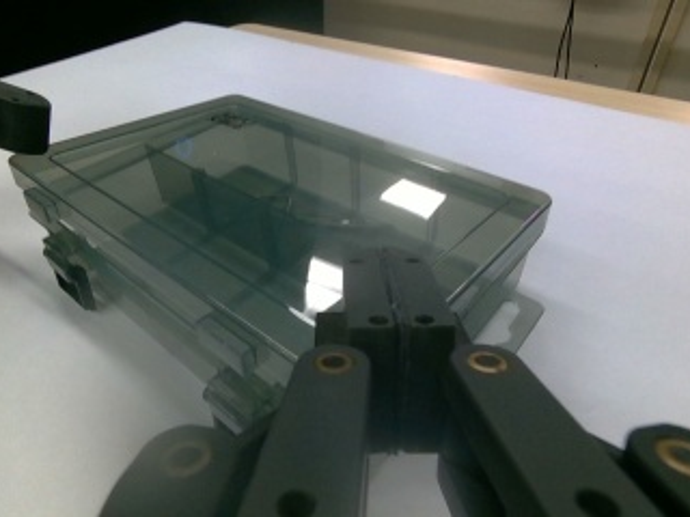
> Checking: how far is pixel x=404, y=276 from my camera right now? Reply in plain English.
9.7 centimeters or so.
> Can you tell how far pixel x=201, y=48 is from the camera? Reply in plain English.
Somewhere near 52.0 centimeters.
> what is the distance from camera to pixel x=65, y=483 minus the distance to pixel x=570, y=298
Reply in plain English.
Something like -5.6 centimeters.
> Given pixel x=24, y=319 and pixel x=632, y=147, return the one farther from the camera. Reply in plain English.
Pixel x=632, y=147 is further away.
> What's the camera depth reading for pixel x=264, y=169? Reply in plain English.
Estimated at 26.5 centimeters.
